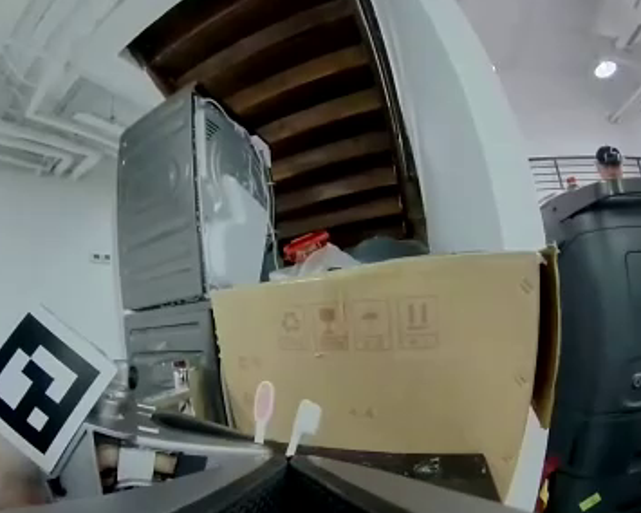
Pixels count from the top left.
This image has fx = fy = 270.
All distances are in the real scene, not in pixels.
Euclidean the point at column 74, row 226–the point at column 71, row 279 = 1.6 feet
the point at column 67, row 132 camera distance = 5.3 feet
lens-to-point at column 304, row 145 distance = 6.4 feet
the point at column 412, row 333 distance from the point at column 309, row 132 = 5.8 feet
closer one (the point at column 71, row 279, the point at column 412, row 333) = the point at column 412, row 333
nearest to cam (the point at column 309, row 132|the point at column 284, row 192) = the point at column 309, row 132
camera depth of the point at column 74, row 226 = 6.3 feet
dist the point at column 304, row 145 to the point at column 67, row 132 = 6.1 feet
